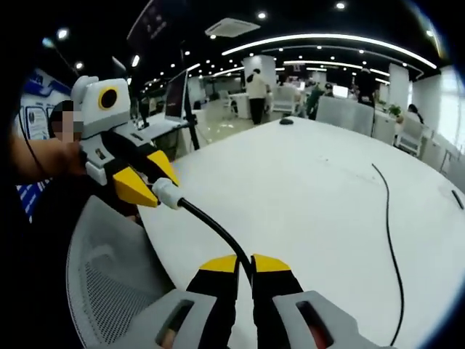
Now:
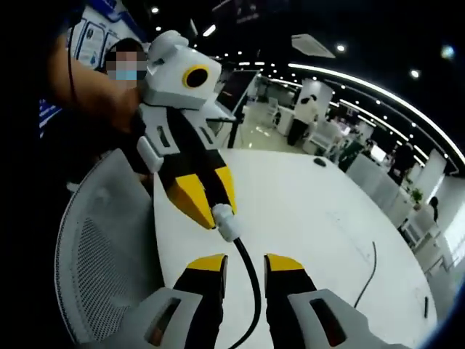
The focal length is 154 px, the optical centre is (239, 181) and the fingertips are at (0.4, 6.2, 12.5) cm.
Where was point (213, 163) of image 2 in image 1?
[146, 153]
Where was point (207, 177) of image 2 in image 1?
[141, 164]
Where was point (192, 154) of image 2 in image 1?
[125, 155]
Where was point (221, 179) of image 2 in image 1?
[154, 161]
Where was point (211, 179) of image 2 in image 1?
[145, 165]
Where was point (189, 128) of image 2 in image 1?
[120, 138]
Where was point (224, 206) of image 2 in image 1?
[160, 179]
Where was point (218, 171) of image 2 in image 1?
[150, 156]
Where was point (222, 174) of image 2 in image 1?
[154, 157]
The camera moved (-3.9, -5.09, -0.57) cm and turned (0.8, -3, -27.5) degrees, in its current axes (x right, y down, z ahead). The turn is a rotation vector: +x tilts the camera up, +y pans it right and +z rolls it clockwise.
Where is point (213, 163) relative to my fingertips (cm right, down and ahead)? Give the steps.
Match in image 1: (146, 153)
Lens distortion: too large to triangulate
Estimated depth ≈ 14.8 cm
Right of the camera = (x - centre x) * depth / focal length = (213 - 239) * 14.8 / 154 = -2.5 cm
Down from the camera = (y - centre y) * depth / focal length = (163 - 181) * 14.8 / 154 = -1.7 cm
Offset = (right, down, depth) - fingertips = (-2.5, -1.7, 14.8) - (0.4, 6.2, 12.5) = (-2.9, -7.9, 2.3) cm
Between the fingers? no
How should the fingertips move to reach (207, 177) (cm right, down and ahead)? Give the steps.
Match in image 1: (141, 164)
Lens distortion: too large to triangulate
Estimated depth ≈ 14.4 cm
Right of the camera = (x - centre x) * depth / focal length = (207 - 239) * 14.4 / 154 = -3.0 cm
Down from the camera = (y - centre y) * depth / focal length = (177 - 181) * 14.4 / 154 = -0.4 cm
Offset = (right, down, depth) - fingertips = (-3.0, -0.4, 14.4) - (0.4, 6.2, 12.5) = (-3.4, -6.6, 1.9) cm
Between the fingers? no
